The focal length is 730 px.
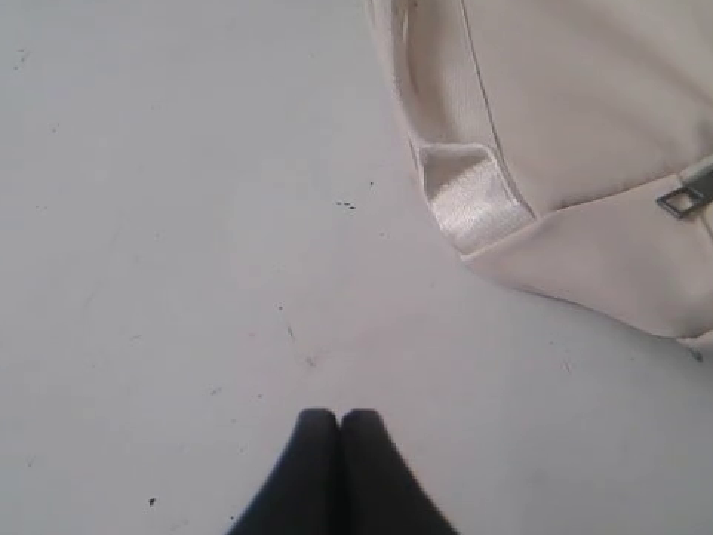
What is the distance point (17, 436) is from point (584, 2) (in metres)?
0.280

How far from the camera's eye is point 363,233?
30.9cm

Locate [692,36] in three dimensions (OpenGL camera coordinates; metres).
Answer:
(0.117, 0.081, -0.261)

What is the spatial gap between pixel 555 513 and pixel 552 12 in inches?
7.77

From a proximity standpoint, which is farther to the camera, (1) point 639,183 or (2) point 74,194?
(2) point 74,194

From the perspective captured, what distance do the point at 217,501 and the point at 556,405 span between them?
0.392 ft

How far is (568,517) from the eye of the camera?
227 mm

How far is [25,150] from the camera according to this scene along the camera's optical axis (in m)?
0.383

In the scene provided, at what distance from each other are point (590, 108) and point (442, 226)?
0.070 metres

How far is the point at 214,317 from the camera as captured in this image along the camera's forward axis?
0.295 meters

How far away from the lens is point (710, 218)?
23.3 centimetres

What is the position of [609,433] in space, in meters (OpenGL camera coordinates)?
(0.082, -0.054, -0.241)

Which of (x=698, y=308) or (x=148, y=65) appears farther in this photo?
(x=148, y=65)

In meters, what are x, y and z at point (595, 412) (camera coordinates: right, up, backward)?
(0.079, -0.048, -0.246)

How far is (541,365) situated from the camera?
25.9 centimetres

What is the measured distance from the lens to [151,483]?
255 mm

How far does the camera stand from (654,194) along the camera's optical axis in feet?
0.800

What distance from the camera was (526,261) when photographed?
266 mm

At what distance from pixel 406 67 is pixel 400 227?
71 mm

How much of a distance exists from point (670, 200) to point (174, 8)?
0.332m
